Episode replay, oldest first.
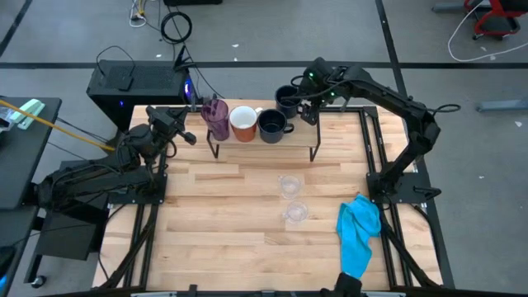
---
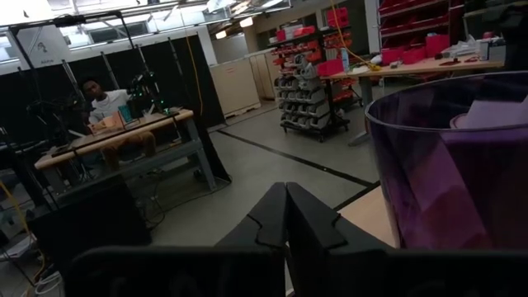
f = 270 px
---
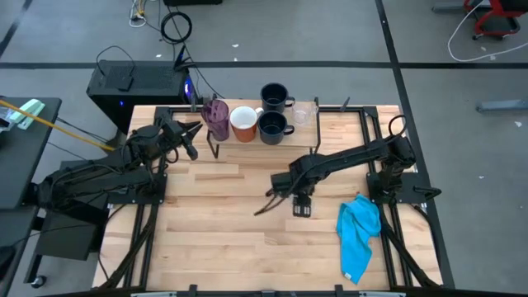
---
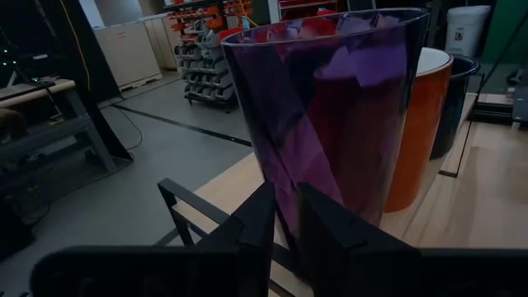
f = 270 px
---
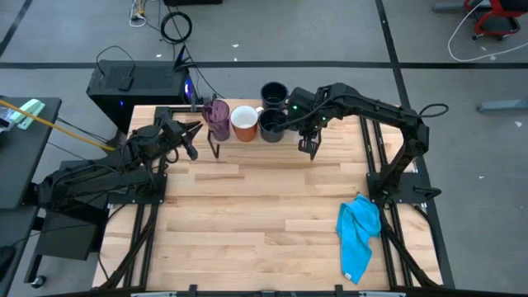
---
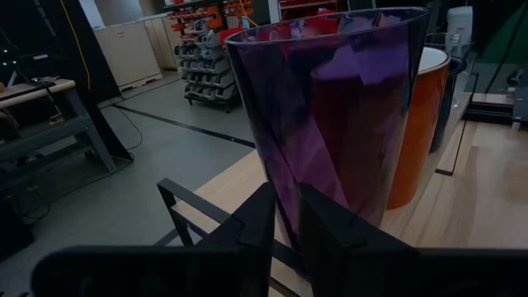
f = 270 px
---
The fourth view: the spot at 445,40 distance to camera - 3.36 m
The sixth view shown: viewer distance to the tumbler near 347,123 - 0.11 m
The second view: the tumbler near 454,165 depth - 0.10 m
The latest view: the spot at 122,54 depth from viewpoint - 4.35 m
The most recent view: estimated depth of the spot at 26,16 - 2.98 m
